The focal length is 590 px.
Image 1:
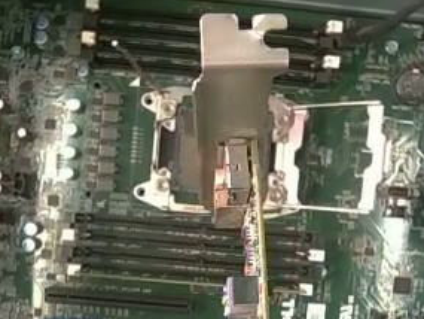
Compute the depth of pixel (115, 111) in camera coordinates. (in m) Approx. 0.364m
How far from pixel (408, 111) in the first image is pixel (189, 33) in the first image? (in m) Approx. 0.143m
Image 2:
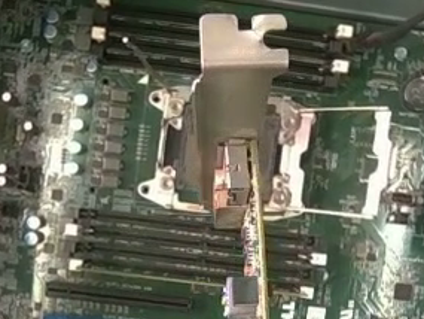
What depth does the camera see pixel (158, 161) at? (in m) Approx. 0.362m
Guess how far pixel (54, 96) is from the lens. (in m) Approx. 0.366m
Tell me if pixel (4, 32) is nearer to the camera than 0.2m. Nope
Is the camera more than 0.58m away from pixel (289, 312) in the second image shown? Nope
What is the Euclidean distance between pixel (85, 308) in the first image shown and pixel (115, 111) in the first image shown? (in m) Approx. 0.122m
